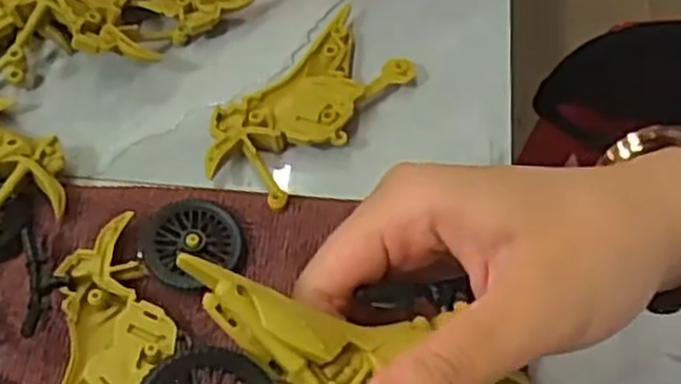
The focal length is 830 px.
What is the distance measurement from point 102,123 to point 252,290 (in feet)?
0.575

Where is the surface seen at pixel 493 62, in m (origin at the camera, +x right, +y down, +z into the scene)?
(0.068, -0.057, 0.370)

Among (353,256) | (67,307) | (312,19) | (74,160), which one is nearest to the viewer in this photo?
(353,256)

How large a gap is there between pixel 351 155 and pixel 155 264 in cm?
9.6

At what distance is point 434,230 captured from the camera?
22.5cm

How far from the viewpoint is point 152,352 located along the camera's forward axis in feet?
0.945

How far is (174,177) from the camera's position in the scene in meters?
0.343

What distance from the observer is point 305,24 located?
1.279ft

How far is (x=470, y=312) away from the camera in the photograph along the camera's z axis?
0.214 m

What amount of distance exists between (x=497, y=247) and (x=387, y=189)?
34mm

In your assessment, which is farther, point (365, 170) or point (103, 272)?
point (365, 170)

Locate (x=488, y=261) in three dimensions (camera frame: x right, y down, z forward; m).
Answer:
(0.039, 0.018, 0.225)

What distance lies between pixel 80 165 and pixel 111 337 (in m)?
0.086

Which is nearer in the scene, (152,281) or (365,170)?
(152,281)

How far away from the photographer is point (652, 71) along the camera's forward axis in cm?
67.8

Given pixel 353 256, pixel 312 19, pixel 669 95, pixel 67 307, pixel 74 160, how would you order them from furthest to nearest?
1. pixel 669 95
2. pixel 312 19
3. pixel 74 160
4. pixel 67 307
5. pixel 353 256

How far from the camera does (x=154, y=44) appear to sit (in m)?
0.370

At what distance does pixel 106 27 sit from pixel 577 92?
17.74 inches

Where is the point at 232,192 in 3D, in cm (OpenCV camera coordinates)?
(-4.4, 0.0, 33.7)

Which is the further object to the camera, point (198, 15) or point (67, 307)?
point (198, 15)

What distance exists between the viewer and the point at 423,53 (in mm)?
372

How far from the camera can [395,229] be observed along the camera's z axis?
0.741 ft

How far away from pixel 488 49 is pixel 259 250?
0.142 m
